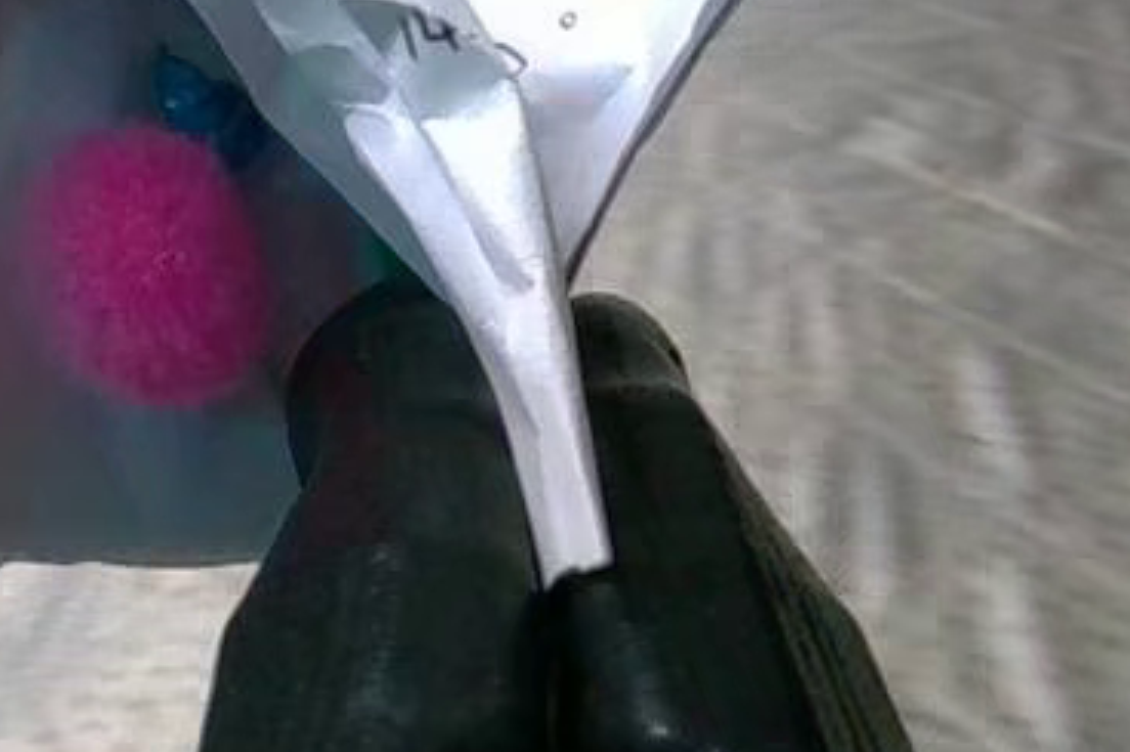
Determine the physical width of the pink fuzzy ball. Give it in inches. Just about 0.7 inches.
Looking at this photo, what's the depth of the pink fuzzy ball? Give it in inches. Estimated at 4.0 inches.
